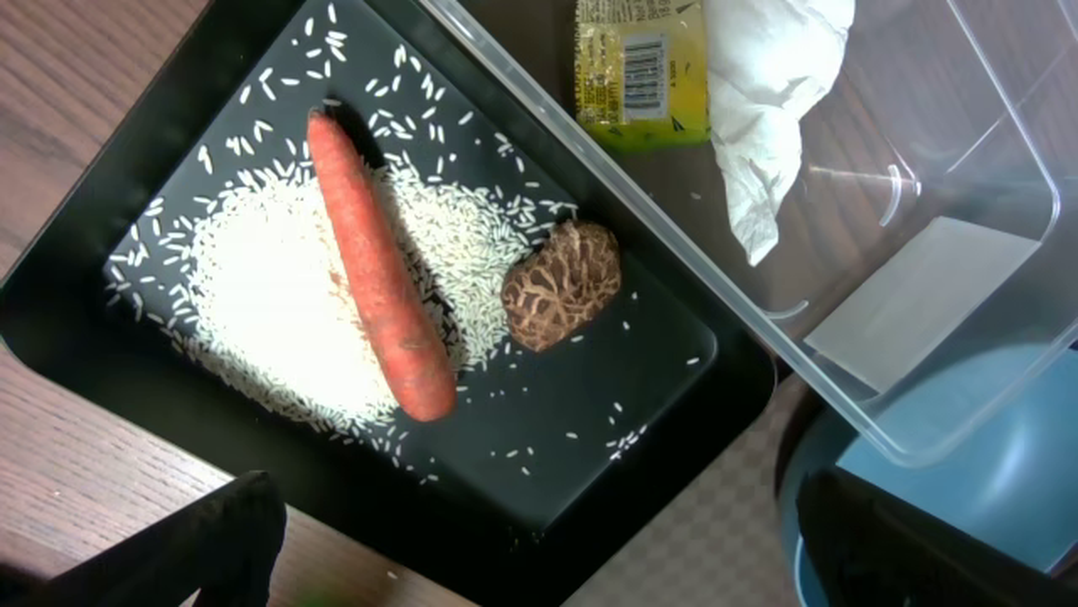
With the gripper opened to 0.41 inches, will the carrot @ column 410, row 351 fit between the fingers? (yes/no)
Answer:
no
The black tray @ column 507, row 533 and the carrot @ column 410, row 351: which is further from the camera? Answer in a sentence.
Answer:
The black tray sits farther back.
What's the end-to-end length of the carrot @ column 410, row 351 in inches? Answer in a sentence.
Answer:
That's around 5.2 inches.
dist the carrot @ column 410, row 351 to the black tray @ column 507, row 533 in inches? Tell me briefly.
Answer:
About 5.5 inches apart.
